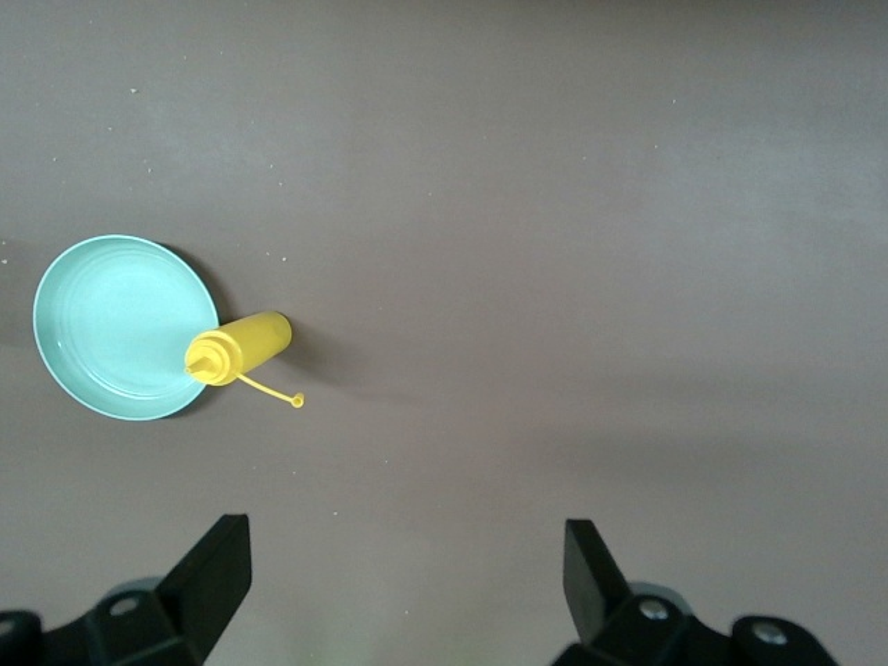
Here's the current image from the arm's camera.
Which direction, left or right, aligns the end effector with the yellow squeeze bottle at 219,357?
Left
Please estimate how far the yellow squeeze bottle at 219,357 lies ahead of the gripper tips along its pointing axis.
Roughly 277 millimeters
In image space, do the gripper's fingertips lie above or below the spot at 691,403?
Below
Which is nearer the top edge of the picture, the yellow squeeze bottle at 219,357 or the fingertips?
The yellow squeeze bottle at 219,357
